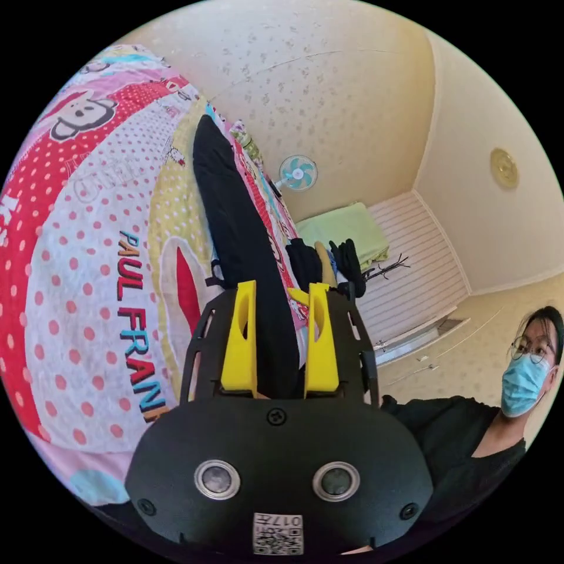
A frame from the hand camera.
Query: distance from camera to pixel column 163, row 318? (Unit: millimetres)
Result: 129
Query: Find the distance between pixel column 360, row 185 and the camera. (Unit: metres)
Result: 1.886
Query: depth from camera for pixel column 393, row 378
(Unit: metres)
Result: 1.205
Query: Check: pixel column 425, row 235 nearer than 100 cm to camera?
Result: No
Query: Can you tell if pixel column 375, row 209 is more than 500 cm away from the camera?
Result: No
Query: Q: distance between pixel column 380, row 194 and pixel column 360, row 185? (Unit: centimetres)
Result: 55.3
